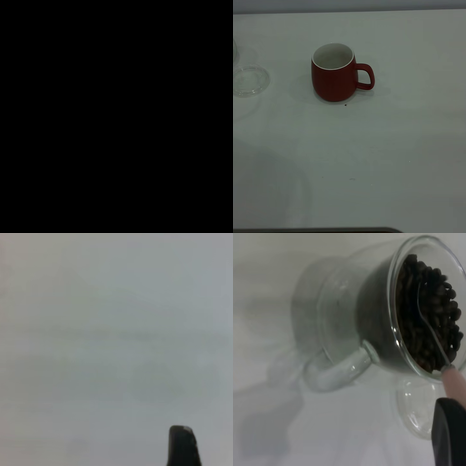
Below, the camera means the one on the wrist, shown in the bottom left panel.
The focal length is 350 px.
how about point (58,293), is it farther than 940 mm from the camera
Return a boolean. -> False
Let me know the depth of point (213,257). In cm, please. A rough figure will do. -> 63
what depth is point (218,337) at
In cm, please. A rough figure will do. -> 54
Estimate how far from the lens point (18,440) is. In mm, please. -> 455
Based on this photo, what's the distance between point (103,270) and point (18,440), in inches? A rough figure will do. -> 12
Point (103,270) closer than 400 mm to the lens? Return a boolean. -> False
